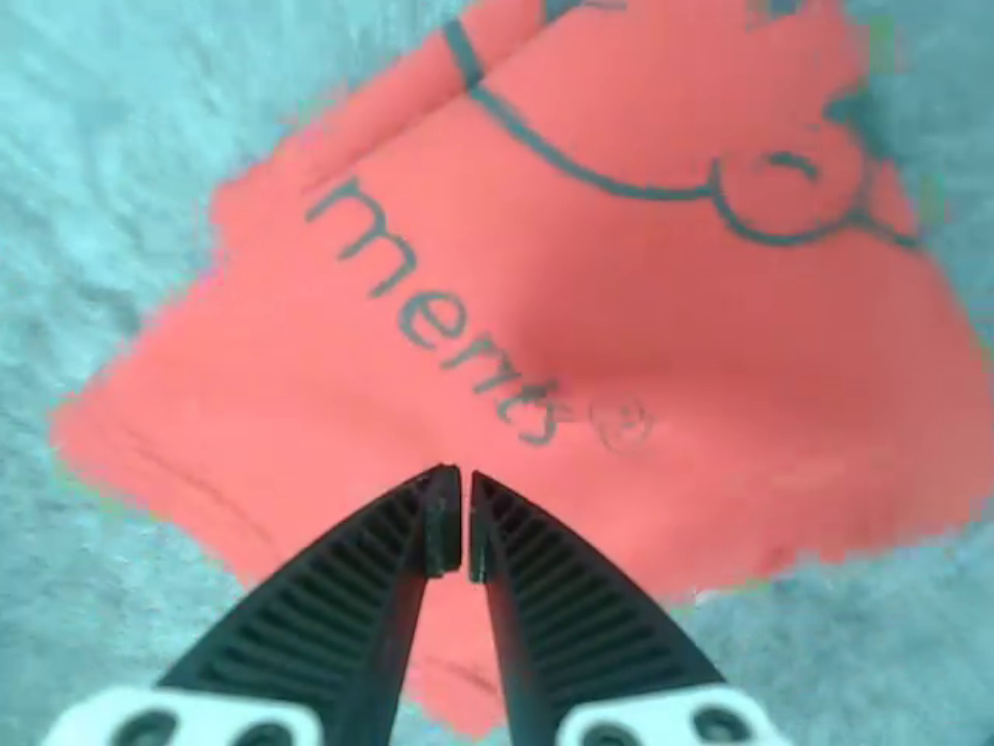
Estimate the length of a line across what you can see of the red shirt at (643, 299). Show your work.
Actual size ~ 17.9 cm
Endpoints: (180, 299), (954, 299)
Size in pixels = 954 - 180 = 774 px
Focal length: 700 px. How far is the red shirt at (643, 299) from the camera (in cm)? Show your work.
Depth = focal length * actual size / size in pixels = 700 * 17.9 / 774 = 16.2 cm
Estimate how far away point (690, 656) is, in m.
0.085
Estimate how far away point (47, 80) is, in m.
0.143
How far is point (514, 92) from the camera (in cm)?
14.2
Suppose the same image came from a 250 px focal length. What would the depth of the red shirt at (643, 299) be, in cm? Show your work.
Depth = focal length * actual size / size in pixels = 250 * 17.9 / 774 = 5.8 cm
